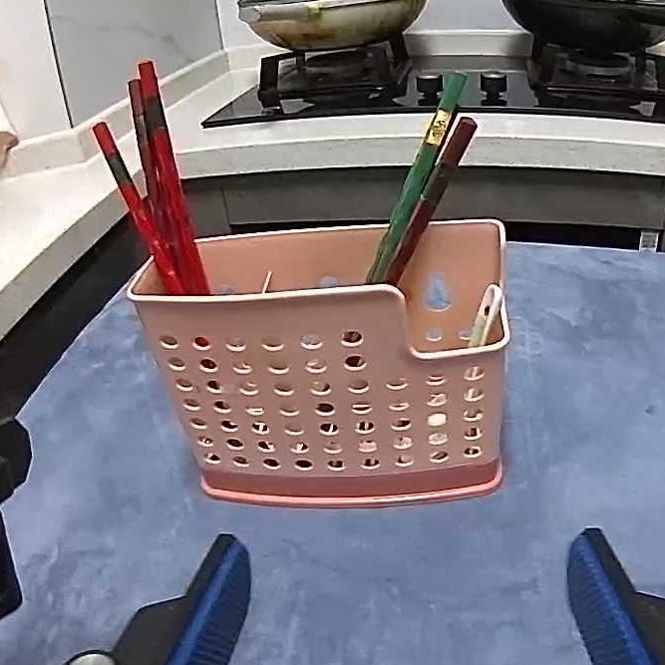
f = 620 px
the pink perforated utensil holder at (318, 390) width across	18 centimeters
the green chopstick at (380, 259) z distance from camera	31 centimeters
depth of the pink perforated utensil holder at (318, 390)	31 centimeters
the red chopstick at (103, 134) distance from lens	28 centimeters
